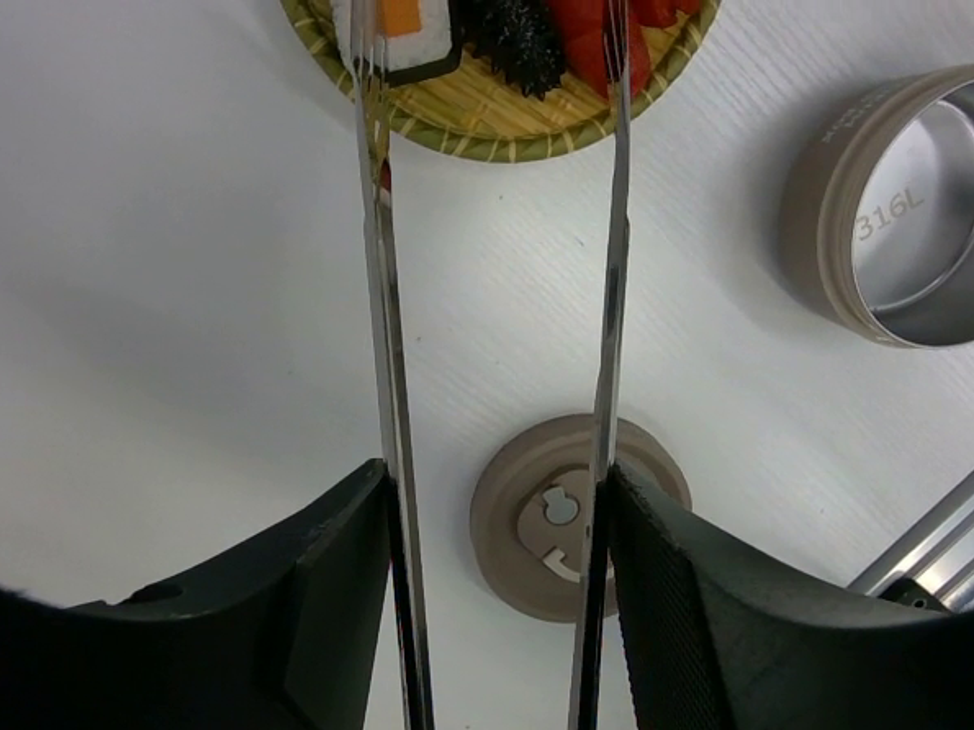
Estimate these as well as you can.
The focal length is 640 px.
- the open tin at pixel (817, 205) less than 10cm from the end effector fingertips
(yes/no)
- No.
- distance from fingertips to the woven plate at pixel (516, 146) (centimetres)?
- Close to 15.8cm.
